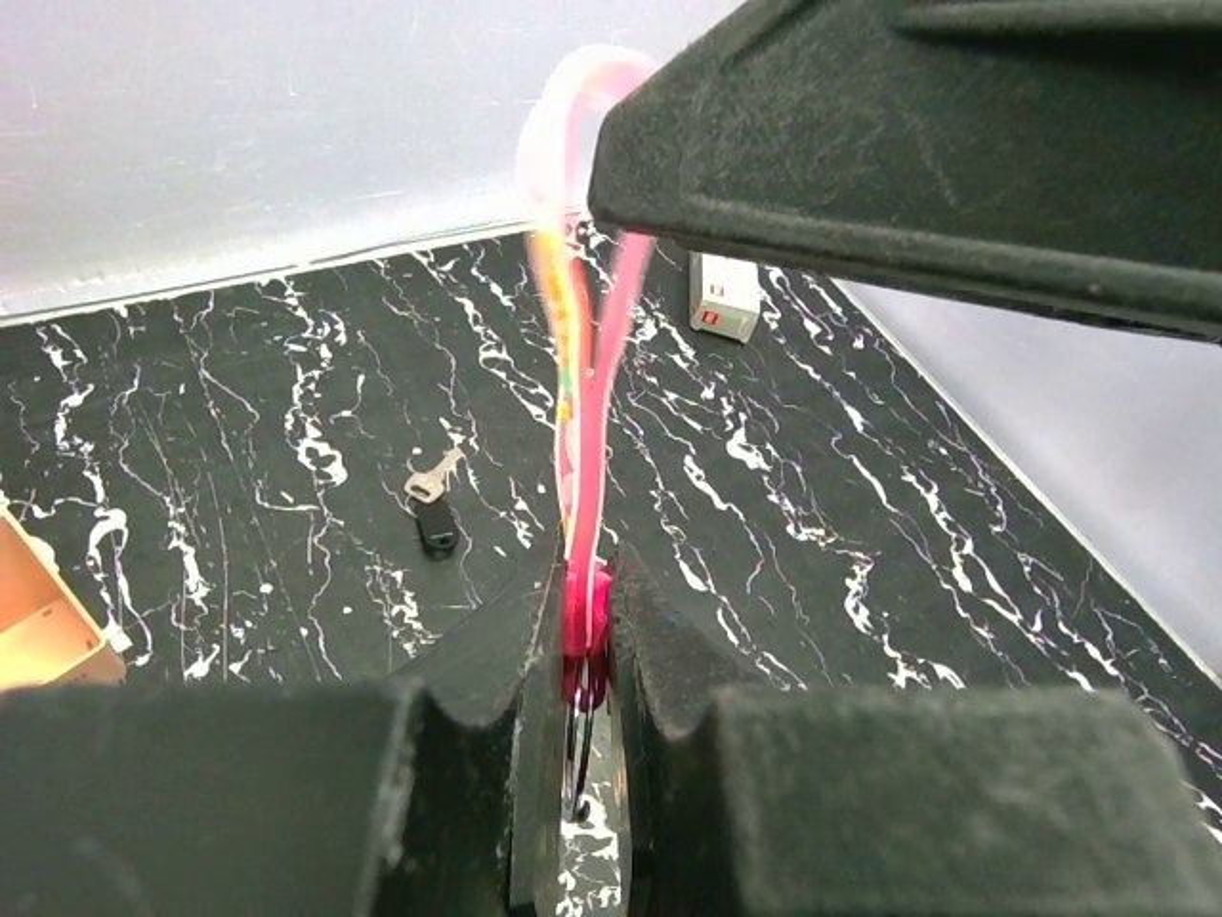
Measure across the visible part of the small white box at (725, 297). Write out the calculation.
Physical size ~ 6.1 cm
Endpoints: (690, 297), (758, 297)
Apparent size = 758 - 690 = 68 px
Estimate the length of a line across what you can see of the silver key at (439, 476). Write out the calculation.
Physical size ~ 3.7 cm
Endpoints: (411, 496), (455, 466)
Apparent size = sqrt((455 - 411)**2 + (496 - 466)**2) = 53 px
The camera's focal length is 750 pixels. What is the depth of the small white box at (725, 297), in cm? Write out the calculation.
Depth = focal length * physical size / apparent size = 750 * 6.1 / 68 = 67.3 cm
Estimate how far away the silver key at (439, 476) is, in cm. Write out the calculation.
Depth = focal length * physical size / apparent size = 750 * 3.7 / 53 = 52.4 cm
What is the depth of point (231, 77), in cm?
49.3
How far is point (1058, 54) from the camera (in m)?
0.07
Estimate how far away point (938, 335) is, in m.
0.74
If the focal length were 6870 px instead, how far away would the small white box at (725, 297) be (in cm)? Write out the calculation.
Depth = focal length * physical size / apparent size = 6870 * 6.1 / 68 = 616.3 cm
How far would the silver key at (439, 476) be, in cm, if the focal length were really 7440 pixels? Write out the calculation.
Depth = focal length * physical size / apparent size = 7440 * 3.7 / 53 = 519.4 cm
